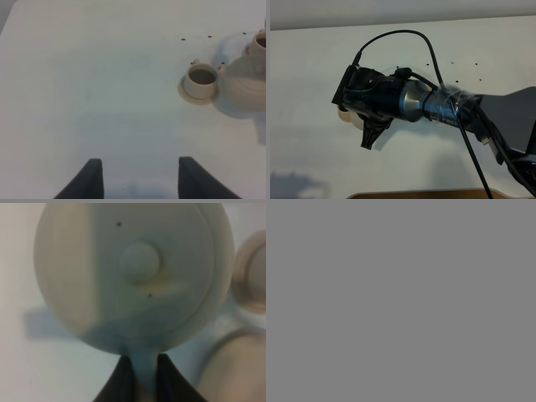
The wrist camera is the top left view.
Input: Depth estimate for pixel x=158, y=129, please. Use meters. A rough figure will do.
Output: roughly 0.36 m
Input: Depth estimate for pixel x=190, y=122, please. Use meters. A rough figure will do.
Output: roughly 0.37 m
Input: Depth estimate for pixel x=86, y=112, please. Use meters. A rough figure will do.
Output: roughly 0.39 m
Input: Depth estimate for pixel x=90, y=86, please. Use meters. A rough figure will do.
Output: roughly 0.43 m
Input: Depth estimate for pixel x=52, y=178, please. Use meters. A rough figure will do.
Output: roughly 0.33 m
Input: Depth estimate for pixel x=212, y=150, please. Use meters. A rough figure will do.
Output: roughly 0.34 m
